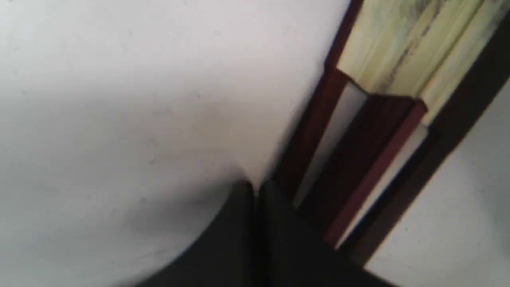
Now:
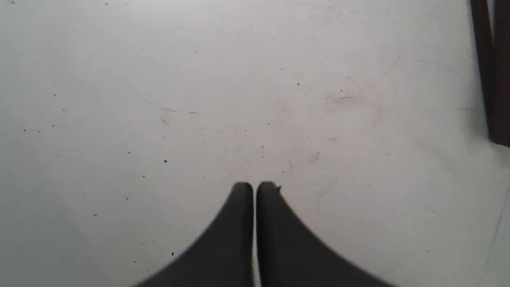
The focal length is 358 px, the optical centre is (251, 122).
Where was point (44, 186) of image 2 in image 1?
out of view
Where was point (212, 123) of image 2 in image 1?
out of view
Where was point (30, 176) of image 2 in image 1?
out of view
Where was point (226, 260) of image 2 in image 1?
on the gripper
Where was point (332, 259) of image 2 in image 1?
on the gripper
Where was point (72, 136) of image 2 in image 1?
out of view
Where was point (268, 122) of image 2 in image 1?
out of view
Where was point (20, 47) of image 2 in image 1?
out of view
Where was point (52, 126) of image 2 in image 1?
out of view
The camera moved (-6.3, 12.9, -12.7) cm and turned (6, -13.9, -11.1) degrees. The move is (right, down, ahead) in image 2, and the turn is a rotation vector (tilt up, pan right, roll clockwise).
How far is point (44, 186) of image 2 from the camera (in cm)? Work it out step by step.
Same point in image 1: out of view, so can't triangulate
Depth by eye: about 22.5 cm
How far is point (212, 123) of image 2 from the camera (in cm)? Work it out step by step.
Same point in image 1: out of view, so can't triangulate
Depth by eye: about 23.7 cm
